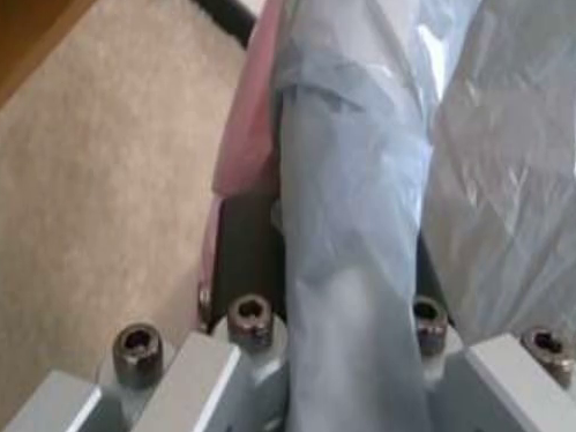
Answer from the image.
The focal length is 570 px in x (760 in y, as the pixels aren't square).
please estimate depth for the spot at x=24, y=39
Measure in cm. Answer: 43.7 centimeters
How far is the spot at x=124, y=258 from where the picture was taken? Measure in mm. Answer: 635 millimeters
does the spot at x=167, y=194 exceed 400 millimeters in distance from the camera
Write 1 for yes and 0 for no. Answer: 1
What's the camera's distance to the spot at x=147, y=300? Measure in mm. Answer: 649 millimeters
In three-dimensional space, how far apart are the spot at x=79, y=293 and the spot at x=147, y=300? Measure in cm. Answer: 9.2 centimeters
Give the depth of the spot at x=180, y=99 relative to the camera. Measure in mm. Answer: 784 millimeters
